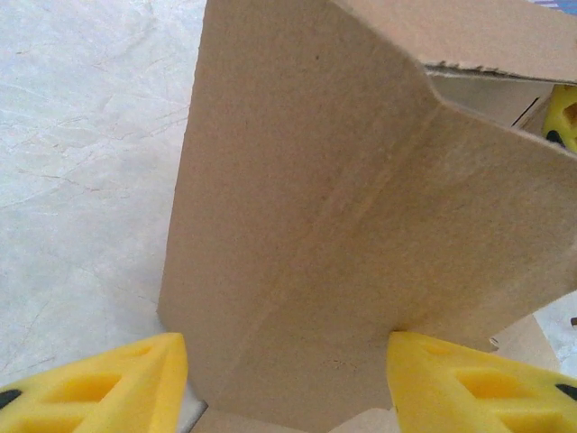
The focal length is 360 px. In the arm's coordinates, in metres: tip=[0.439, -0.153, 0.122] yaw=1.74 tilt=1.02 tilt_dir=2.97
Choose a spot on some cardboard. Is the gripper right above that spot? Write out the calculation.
Cardboard: pixel (353, 207)
Where the gripper would land: (250, 359)
Error right in the image ≈ -0.010 m, after correcting for the viewing angle (in raw pixels, the point is right of the landing spot)
Error up in the image ≈ 0.019 m
Image right, in the arm's axes = (cos(yaw), sin(yaw)) = (cos(1.74), sin(1.74)) = (-0.168, 0.986)
Image up, in the arm's axes = (-sin(yaw), cos(yaw)) = (-0.986, -0.168)
Move = error right × image right + error up × image up = -0.010 × (-0.168, 0.986) + 0.019 × (-0.986, -0.168) = (-0.017, -0.013) m
Goal = tip + move = (0.439, -0.153) + (-0.017, -0.013) = (0.422, -0.166) m
Length of the move = √((-0.017)² + (-0.013)²) = 0.021 m
Lined up (within 0.02 m)? 0.021 ≥ 0.02, so no
